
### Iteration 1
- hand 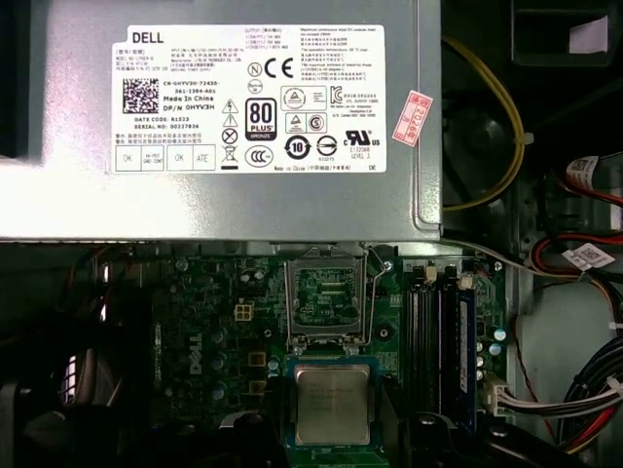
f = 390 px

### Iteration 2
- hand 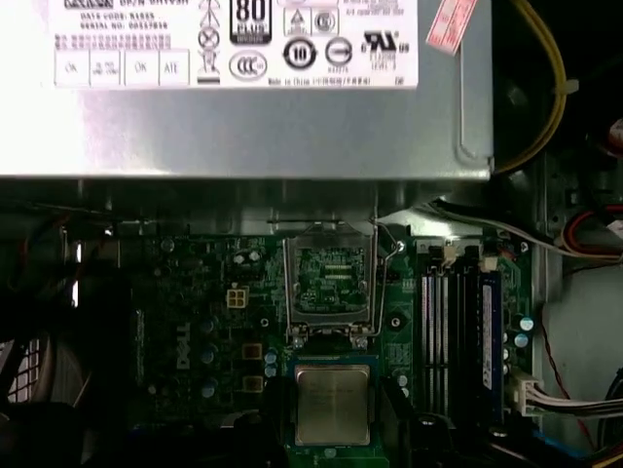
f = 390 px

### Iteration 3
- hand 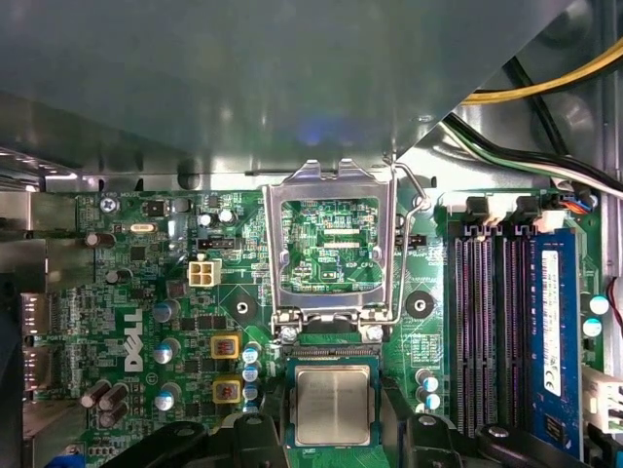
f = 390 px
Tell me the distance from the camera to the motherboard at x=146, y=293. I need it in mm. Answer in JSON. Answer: {"answer_mm": 163}
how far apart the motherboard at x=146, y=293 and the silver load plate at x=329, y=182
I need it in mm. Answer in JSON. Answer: {"answer_mm": 91}
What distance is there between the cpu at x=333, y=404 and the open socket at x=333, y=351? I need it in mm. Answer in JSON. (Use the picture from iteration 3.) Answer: {"answer_mm": 21}
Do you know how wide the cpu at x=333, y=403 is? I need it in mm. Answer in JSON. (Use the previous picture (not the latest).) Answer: {"answer_mm": 28}
